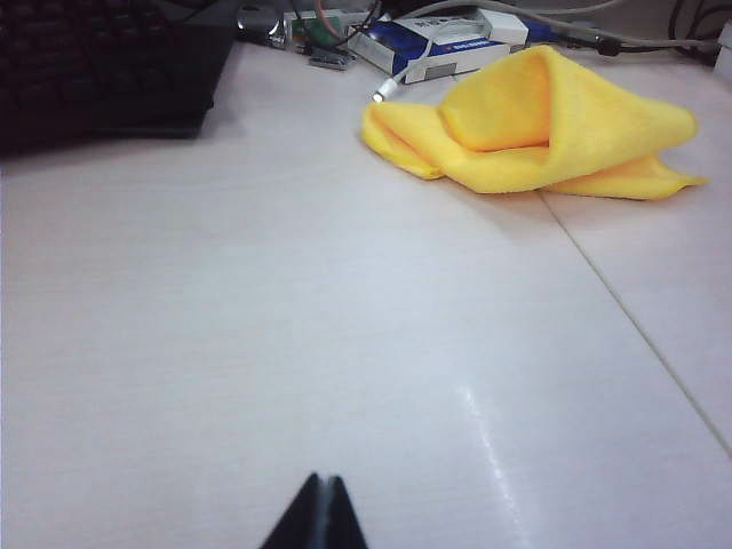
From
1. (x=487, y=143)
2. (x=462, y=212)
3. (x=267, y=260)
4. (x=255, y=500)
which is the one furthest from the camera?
(x=487, y=143)

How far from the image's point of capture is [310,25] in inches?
20.19

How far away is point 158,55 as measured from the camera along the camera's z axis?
37.5 centimetres

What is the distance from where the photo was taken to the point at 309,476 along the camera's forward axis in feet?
0.656

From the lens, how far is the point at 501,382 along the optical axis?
0.790 feet

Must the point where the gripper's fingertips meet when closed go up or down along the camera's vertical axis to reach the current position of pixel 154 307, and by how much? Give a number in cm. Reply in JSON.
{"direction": "up", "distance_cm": 2.3}

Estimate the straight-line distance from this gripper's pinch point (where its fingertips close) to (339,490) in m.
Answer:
0.111

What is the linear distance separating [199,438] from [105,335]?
73mm

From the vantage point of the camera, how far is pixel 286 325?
0.832ft

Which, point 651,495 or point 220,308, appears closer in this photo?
point 651,495

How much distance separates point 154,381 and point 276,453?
2.51 inches

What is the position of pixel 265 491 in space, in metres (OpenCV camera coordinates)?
(-0.041, 0.080, 0.194)

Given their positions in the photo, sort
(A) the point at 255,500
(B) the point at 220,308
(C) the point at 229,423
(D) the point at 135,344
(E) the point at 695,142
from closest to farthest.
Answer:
(A) the point at 255,500
(C) the point at 229,423
(D) the point at 135,344
(B) the point at 220,308
(E) the point at 695,142

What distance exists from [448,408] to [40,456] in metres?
0.161

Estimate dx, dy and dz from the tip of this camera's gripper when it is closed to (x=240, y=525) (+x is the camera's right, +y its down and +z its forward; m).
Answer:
(-0.038, 0.050, 0.089)

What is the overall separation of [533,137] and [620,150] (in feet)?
0.182

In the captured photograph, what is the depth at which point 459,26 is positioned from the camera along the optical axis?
1.795 feet

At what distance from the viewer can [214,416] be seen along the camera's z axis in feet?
0.703

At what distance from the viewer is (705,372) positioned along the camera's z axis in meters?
0.257

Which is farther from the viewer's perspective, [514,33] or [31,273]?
[514,33]

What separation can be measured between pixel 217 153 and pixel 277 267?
126 millimetres

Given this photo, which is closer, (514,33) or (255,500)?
(255,500)

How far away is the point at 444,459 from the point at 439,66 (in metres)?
0.397

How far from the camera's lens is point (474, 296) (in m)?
0.281

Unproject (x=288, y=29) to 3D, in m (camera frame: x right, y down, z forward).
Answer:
(-0.086, -0.244, 0.515)

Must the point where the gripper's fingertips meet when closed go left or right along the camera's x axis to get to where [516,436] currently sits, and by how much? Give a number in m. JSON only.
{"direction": "right", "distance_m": 0.069}

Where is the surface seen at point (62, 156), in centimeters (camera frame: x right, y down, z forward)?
(-20.5, -7.8, 34.2)
